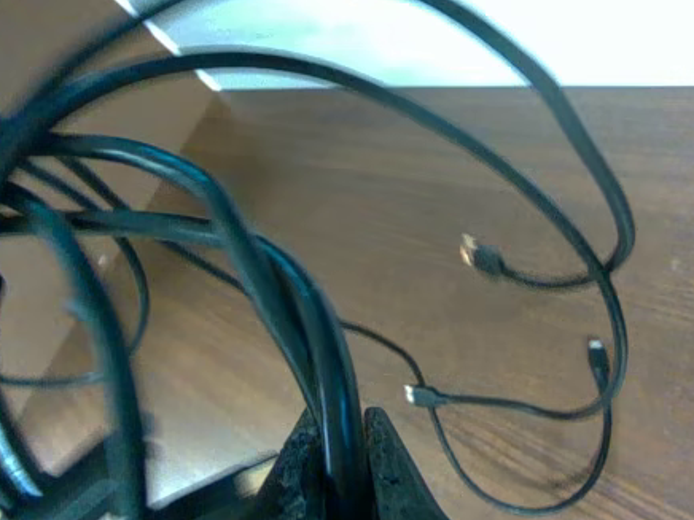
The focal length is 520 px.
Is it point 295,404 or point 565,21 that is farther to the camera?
point 295,404

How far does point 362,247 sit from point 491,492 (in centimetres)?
32.2

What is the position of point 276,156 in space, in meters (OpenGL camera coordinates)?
(-0.118, 0.173, -0.863)

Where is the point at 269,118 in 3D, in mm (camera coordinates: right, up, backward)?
(-138, 255, -928)

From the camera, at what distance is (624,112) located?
53.7 centimetres

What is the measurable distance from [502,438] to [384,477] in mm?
439

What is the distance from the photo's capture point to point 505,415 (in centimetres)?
47.2

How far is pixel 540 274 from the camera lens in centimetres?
51.3

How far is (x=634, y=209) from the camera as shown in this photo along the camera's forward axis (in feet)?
1.60

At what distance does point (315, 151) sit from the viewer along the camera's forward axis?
0.81 meters

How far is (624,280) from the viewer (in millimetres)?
464

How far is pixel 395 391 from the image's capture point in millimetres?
544

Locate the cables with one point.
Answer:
(303,307)

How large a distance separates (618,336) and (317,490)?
1.457 feet

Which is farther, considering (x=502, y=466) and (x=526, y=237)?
(x=526, y=237)

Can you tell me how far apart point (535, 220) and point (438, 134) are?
19.7 centimetres

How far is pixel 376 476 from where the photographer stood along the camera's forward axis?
0.07 meters

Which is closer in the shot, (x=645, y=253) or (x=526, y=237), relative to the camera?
(x=645, y=253)
